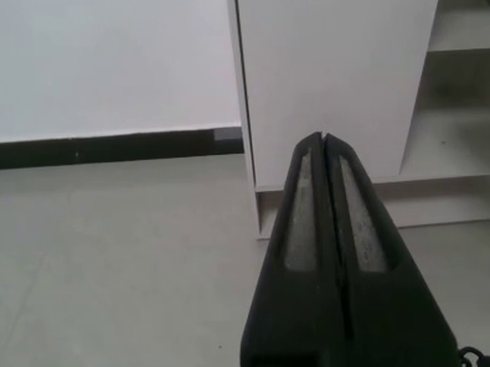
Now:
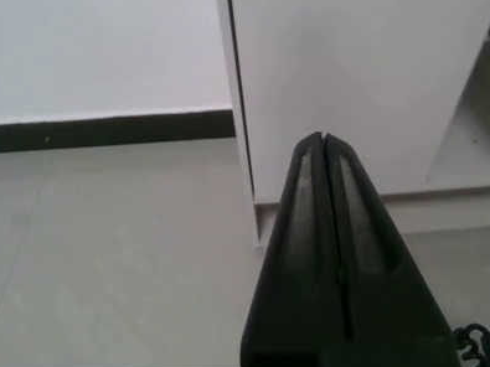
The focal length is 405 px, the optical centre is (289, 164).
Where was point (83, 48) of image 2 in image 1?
[115, 73]
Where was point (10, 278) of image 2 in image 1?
[42, 267]
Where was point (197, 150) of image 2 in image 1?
[207, 163]
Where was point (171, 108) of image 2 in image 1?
[185, 126]
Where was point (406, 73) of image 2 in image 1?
[372, 72]
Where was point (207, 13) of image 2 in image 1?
[218, 43]
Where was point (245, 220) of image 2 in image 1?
[248, 218]
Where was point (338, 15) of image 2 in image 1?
[317, 26]
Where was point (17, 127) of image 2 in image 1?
[53, 142]
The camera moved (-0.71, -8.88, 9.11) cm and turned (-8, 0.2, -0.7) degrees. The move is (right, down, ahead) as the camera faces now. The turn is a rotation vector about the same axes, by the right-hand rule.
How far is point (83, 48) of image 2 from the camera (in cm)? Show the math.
In image 1: (115, 73)
Lens distortion: small
With the camera's turn undone = (115, 73) rotated by (8, -0.2, 0.7) degrees = (107, 9)
Shift in y = 9 - 48 = -39 px
Pixels from centre = 9 - 164 = -155 px
Depth = (focal length * move down - pixels from centre * move ahead) / shift = (405 * (-8.88) - (-155) * 9.11) / (-39) = (-3596.4 - (-1412.05)) / (-39) = -2184.35 / (-39) = 56.0 cm
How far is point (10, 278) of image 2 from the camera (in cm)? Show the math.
In image 1: (42, 267)
Lens distortion: small
With the camera's turn undone = (42, 267) rotated by (8, -0.2, 0.7) degrees = (45, 206)
Shift in y = 206 - 278 = -72 px
Pixels from centre = 206 - 164 = 42 px
Depth = (focal length * move down - pixels from centre * move ahead) / shift = (405 * (-8.88) - 42 * 9.11) / (-72) = (-3596.4 - 382.62) / (-72) = -3979.02 / (-72) = 55.3 cm
